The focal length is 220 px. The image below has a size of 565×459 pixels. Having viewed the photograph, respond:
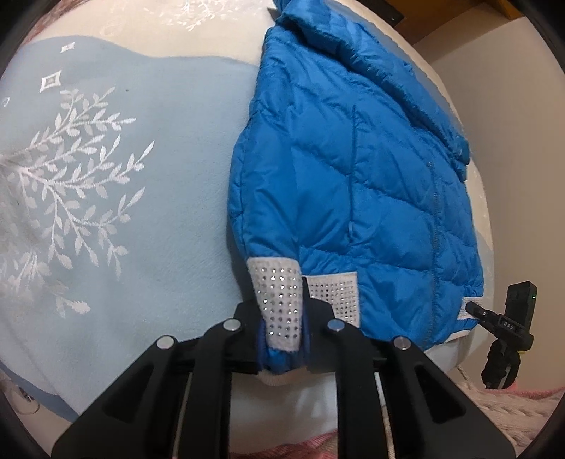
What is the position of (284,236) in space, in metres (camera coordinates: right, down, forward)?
(0.000, 0.002, 0.104)

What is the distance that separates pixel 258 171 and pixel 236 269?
6.1cm

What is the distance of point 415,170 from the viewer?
0.206m

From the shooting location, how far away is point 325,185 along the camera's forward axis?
146 millimetres

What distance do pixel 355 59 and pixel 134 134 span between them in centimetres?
27.7

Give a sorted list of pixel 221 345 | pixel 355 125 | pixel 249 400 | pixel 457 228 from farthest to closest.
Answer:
pixel 457 228 → pixel 355 125 → pixel 249 400 → pixel 221 345

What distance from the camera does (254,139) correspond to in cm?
12.0

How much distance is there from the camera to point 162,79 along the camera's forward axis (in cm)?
12.8

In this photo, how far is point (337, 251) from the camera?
0.475 ft

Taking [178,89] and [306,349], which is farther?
[178,89]

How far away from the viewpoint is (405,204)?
0.190 m

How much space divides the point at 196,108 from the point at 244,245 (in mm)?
118

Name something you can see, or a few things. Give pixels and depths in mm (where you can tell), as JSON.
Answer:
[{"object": "blue quilted puffer jacket", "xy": [353, 184], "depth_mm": 160}, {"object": "tripod", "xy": [512, 325]}, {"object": "pale blue bed cover", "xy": [124, 212], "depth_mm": 106}, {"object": "white studded hem panel", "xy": [334, 293], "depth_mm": 131}]

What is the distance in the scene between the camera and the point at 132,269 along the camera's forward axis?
0.103 m

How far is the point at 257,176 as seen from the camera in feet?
0.359

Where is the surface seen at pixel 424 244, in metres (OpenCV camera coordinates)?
(0.146, 0.012, 0.190)

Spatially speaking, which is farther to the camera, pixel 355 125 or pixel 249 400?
pixel 355 125

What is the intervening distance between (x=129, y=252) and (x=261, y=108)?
0.124 m
